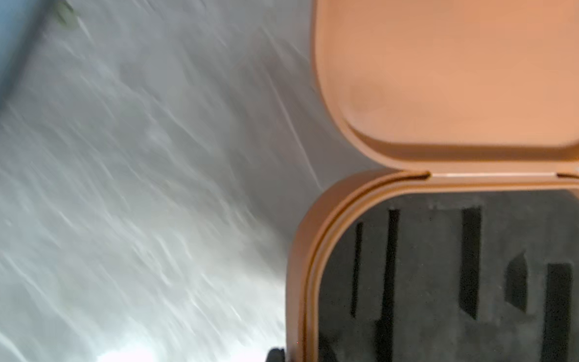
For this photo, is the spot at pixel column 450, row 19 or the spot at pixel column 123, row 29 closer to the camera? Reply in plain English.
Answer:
Should be the spot at pixel column 450, row 19.
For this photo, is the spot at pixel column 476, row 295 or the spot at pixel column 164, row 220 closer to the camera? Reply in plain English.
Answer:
Should be the spot at pixel column 476, row 295.
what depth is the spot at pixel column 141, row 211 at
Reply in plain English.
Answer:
It's about 6.2 inches away.
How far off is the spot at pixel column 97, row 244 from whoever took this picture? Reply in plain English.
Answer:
About 6.1 inches from the camera.
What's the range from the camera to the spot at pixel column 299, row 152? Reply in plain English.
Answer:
Its depth is about 6.7 inches.
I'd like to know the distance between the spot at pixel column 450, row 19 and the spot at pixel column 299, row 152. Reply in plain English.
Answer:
Best guess: 3.9 inches.
